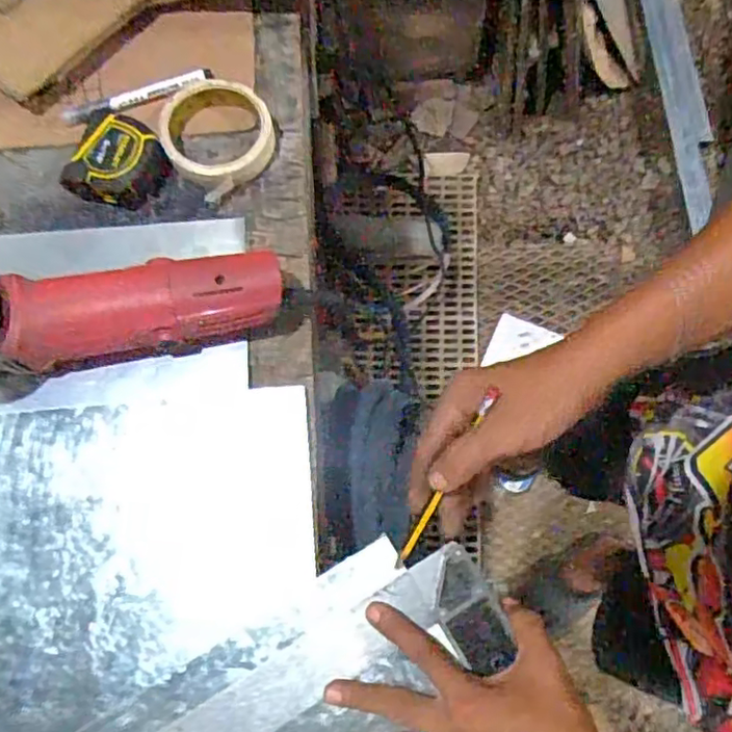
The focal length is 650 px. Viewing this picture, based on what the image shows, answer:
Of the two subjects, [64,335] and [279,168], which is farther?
[279,168]

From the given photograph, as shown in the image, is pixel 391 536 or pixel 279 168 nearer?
pixel 391 536

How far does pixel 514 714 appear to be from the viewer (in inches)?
16.55

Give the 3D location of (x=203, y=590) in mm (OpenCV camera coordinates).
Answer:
(-122, 169, 494)

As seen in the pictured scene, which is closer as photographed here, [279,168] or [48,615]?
[48,615]

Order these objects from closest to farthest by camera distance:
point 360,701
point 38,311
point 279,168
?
1. point 360,701
2. point 38,311
3. point 279,168

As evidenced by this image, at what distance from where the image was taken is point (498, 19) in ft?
1.779

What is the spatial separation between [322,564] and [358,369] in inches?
6.18

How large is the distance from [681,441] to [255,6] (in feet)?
1.777

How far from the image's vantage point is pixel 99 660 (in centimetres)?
47.9

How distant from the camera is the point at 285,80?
0.609 m

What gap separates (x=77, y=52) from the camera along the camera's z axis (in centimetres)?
59.5

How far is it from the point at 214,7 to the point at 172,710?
60.6 centimetres

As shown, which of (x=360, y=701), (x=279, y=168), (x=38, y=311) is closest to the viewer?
(x=360, y=701)

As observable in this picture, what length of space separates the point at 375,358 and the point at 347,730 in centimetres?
27.7

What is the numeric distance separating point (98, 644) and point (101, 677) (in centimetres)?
2.3

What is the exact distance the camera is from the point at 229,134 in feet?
1.900

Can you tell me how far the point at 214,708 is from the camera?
0.467m

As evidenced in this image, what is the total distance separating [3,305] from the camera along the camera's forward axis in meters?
0.507

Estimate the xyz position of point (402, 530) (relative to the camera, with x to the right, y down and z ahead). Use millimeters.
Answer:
(28, 125, 494)

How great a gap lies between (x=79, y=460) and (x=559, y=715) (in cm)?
39.3

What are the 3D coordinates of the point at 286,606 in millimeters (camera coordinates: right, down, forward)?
(-59, 179, 486)

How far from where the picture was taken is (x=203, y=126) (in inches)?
22.54
